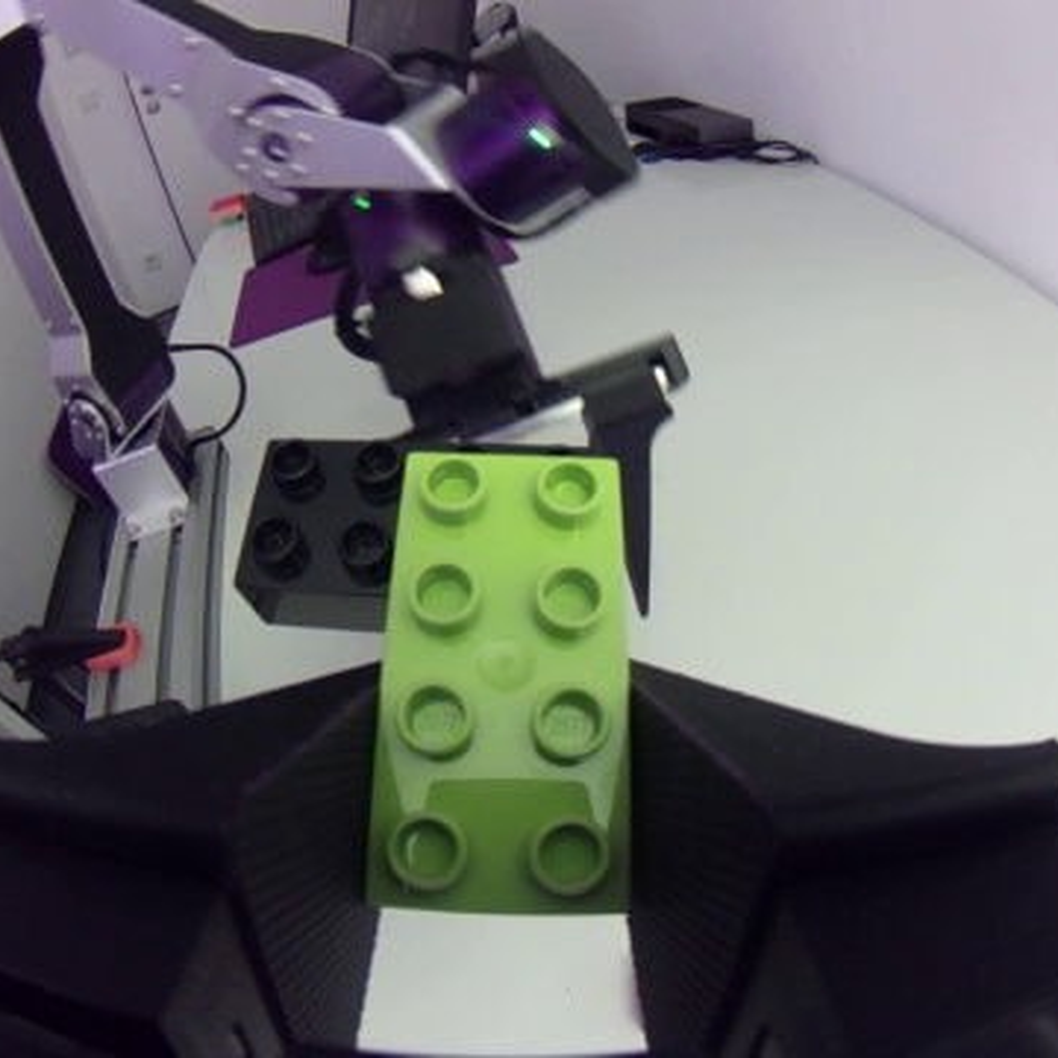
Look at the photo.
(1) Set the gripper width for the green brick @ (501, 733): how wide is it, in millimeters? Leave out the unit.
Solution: 33
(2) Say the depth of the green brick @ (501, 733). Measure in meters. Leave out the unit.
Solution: 0.083
